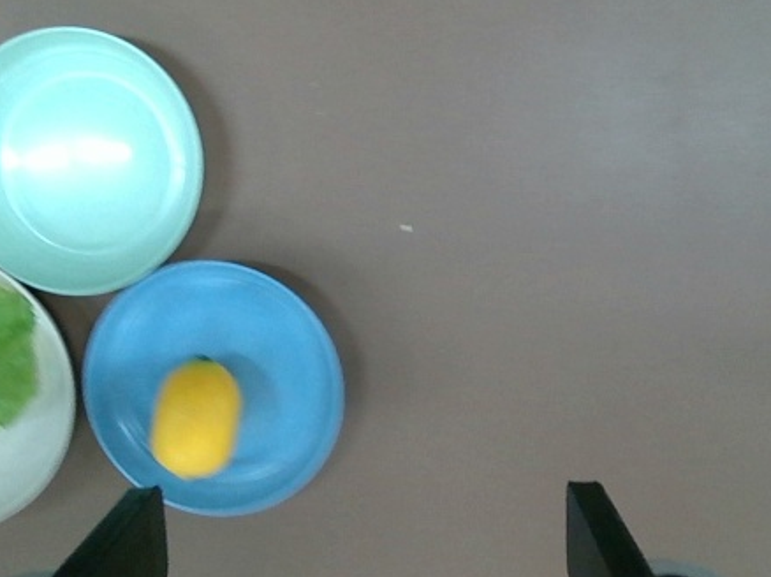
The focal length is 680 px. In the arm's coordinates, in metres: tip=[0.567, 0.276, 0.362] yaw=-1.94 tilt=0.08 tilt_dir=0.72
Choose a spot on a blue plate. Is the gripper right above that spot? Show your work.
Blue plate: pixel (293, 370)
Spot straight below the gripper: (426, 289)
Error right in the picture: about -0.102 m
Error up in the picture: about -0.061 m
Picture right, in the arm's axes = (cos(yaw), sin(yaw)) = (cos(-1.94), sin(-1.94)) = (-0.361, -0.933)
Picture up, in the arm's axes = (-sin(yaw), cos(yaw)) = (0.933, -0.361)
Move = error right * picture right + error up * picture up = -0.102 * (-0.361, -0.933) + (-0.061) * (0.933, -0.361) = (-0.020, 0.117) m
New position = tip + move = (0.567, 0.276) + (-0.020, 0.117) = (0.547, 0.393) m
Length of the move = sqrt((-0.020)^2 + 0.117^2) = 0.119 m
Lined up (within 0.02 m)? 0.119 >= 0.02, so no
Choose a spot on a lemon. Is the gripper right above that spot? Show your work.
Lemon: pixel (196, 417)
Spot straight below the gripper: (426, 289)
Error right in the picture: about -0.159 m
Error up in the picture: about -0.081 m
Picture right, in the arm's axes = (cos(yaw), sin(yaw)) = (cos(-1.94), sin(-1.94)) = (-0.361, -0.933)
Picture up, in the arm's axes = (-sin(yaw), cos(yaw)) = (0.933, -0.361)
Move = error right * picture right + error up * picture up = -0.159 * (-0.361, -0.933) + (-0.081) * (0.933, -0.361) = (-0.018, 0.178) m
New position = tip + move = (0.567, 0.276) + (-0.018, 0.178) = (0.549, 0.454) m
Length of the move = sqrt((-0.018)^2 + 0.178^2) = 0.179 m
Lined up (within 0.02 m)? 0.179 >= 0.02, so no
